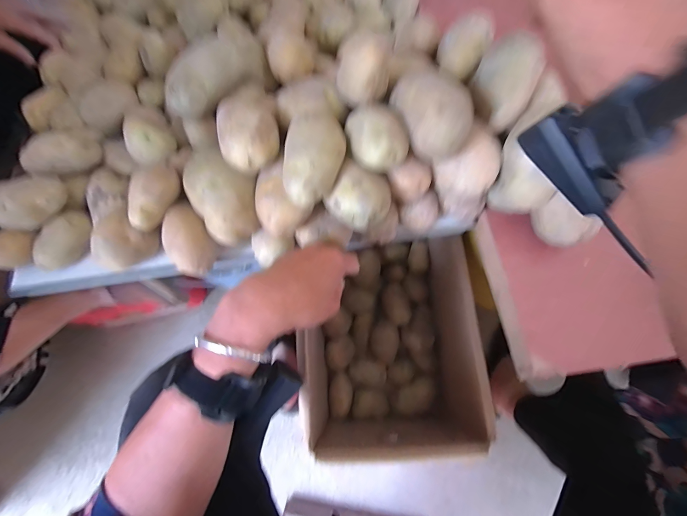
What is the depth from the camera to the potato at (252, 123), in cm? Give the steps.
Edges: (251, 83), (251, 173)
Physical size across the view ≈ 8.8 cm
Size in the image = 173 - 83 = 90 px
Focal length ≈ 300 px
Distance from the camera = focal length × physical size / size in the image = 300 × 8.8 / 90 = 29.3 cm
